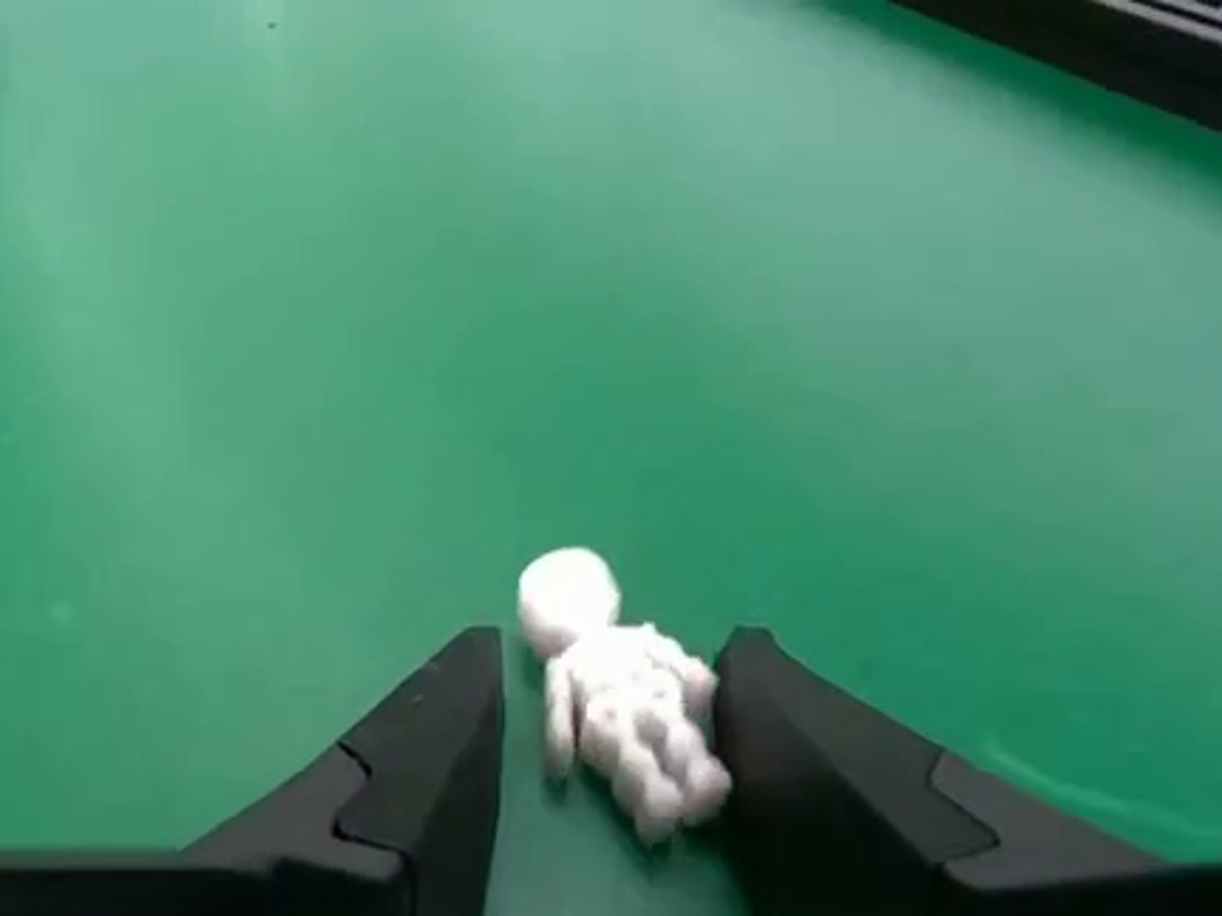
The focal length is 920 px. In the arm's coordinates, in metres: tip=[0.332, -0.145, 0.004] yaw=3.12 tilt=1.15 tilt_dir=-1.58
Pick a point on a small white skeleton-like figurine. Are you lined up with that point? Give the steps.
Small white skeleton-like figurine: pixel (616, 696)
Where the gripper would land if lowered vertically: (613, 670)
Error right in the picture: about 0.000 m
Error up in the picture: about -0.006 m
Picture right, in the arm's axes = (cos(yaw), sin(yaw)) = (cos(3.12), sin(3.12)) = (-1.000, 0.022)
Picture up, in the arm's axes = (-sin(yaw), cos(yaw)) = (-0.022, -1.000)
Move = error right * picture right + error up * picture up = 0.000 * (-1.000, 0.022) + (-0.006) * (-0.022, -1.000) = (0.000, 0.006) m
Target = tip + move = (0.332, -0.145) + (0.000, 0.006) = (0.332, -0.139) m
Distance to move = sqrt(0.000^2 + 0.006^2) = 0.006 m
Lined up (within 0.02 m)? 0.006 < 0.02, so yes
